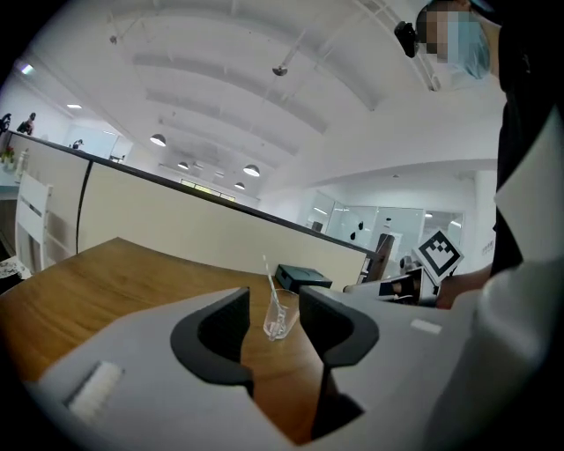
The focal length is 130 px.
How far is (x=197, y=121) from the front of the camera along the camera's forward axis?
303.4cm

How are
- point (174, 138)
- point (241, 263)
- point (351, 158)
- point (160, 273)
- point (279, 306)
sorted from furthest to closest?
point (174, 138) → point (351, 158) → point (241, 263) → point (160, 273) → point (279, 306)

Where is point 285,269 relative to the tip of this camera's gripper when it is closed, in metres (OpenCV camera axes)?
(0.008, 0.151, 0.466)

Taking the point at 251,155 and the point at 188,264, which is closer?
the point at 188,264

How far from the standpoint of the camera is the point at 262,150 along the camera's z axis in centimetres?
420.7

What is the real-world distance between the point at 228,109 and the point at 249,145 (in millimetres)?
1422

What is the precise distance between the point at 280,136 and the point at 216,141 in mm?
2342

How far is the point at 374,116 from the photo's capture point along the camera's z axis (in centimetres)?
165.6

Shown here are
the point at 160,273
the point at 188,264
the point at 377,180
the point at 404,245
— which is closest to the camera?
the point at 160,273

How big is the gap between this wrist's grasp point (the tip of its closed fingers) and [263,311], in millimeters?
314

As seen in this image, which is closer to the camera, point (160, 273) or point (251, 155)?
point (160, 273)

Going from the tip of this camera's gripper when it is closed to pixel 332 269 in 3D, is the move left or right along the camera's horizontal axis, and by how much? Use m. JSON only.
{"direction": "right", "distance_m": 0.330}

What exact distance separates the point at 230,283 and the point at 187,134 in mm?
5543

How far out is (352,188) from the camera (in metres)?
3.711

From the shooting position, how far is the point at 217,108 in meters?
2.675

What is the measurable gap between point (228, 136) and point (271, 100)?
6.508 ft

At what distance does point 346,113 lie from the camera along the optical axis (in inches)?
87.69

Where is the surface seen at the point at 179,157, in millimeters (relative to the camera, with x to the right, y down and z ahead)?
(-4166, -2745, 4297)

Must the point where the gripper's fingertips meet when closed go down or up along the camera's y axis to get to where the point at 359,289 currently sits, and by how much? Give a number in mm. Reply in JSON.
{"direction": "down", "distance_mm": 46}

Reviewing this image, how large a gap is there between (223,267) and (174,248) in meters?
0.215

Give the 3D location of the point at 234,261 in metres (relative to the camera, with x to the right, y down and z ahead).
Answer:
(-0.202, 0.160, 0.547)

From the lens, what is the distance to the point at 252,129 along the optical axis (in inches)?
132.05

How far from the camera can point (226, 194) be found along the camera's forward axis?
509.7cm

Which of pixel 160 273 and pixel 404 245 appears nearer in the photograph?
pixel 160 273

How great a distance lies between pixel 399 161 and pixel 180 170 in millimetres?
6240

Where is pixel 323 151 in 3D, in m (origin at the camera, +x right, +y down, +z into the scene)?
(1.035, -1.778, 2.942)

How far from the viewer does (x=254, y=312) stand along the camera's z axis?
0.325m
